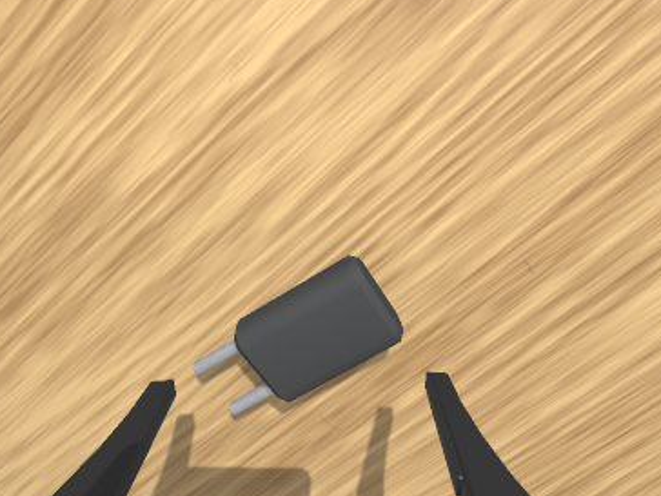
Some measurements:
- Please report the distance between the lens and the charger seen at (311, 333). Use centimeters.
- about 12.9 centimetres
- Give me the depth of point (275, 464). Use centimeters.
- about 16.7 centimetres
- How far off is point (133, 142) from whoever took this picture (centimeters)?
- about 12.6 centimetres
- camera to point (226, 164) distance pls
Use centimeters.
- about 12.7 centimetres
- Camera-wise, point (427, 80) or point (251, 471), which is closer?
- point (427, 80)
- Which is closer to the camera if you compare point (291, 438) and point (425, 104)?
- point (425, 104)
